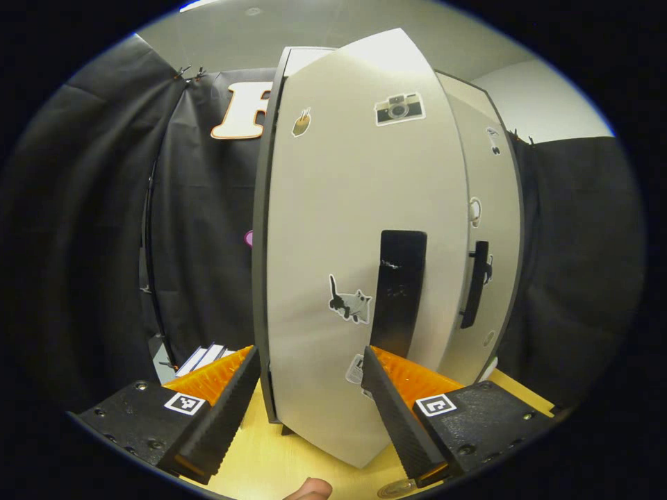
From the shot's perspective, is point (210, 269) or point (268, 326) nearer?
point (268, 326)

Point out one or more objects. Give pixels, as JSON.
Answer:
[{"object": "black handle", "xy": [399, 292]}]

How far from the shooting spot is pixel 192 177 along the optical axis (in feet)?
1.832

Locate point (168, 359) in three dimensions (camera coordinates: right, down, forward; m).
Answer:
(-0.607, 0.470, 0.562)

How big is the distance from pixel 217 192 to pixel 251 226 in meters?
0.166

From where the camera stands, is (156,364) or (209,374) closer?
(209,374)

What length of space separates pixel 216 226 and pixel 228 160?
238mm

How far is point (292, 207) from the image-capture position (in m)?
0.255

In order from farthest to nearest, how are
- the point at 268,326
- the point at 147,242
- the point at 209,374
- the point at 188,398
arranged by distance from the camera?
the point at 147,242 > the point at 268,326 > the point at 209,374 > the point at 188,398

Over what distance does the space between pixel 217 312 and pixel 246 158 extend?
567 millimetres

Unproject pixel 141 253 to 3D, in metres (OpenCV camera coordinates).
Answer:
(-0.614, 0.009, 0.517)

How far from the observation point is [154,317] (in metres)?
0.544

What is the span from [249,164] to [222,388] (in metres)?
0.660

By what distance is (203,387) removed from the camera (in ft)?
0.259

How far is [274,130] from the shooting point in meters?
0.283

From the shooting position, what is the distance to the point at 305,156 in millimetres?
238

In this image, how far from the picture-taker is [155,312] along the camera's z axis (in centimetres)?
53.7

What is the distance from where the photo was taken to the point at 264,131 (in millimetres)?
288
